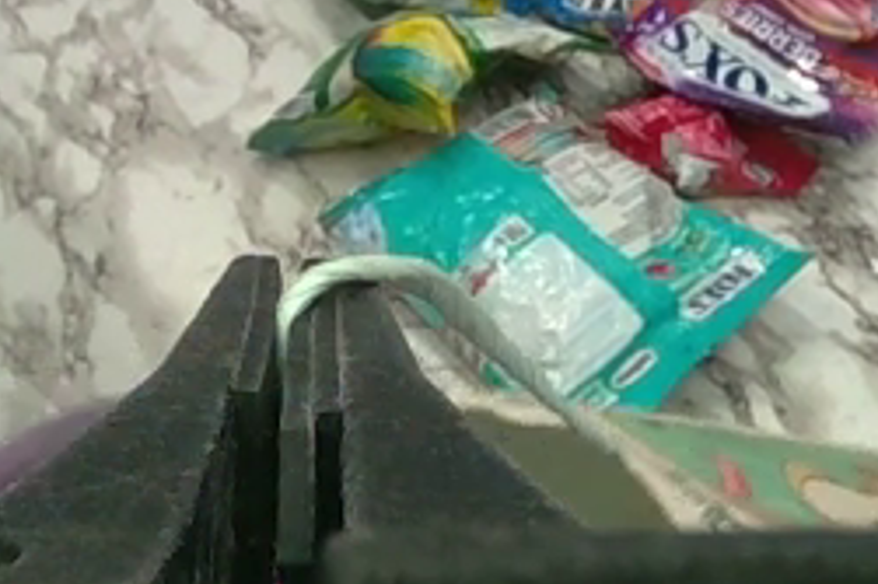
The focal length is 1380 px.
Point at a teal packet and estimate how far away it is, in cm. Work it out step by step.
Position in the image: (606, 278)
Edge pixels: (418, 162), (717, 344)
Apparent size = √((717 - 418)² + (344 - 162)²) = 350 px
Real size ≈ 14.8 cm
Depth = focal length × real size / apparent size = 1380 × 14.8 / 350 = 58.4 cm
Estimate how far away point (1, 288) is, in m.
0.64
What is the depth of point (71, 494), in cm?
8.3
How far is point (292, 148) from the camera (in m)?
0.68
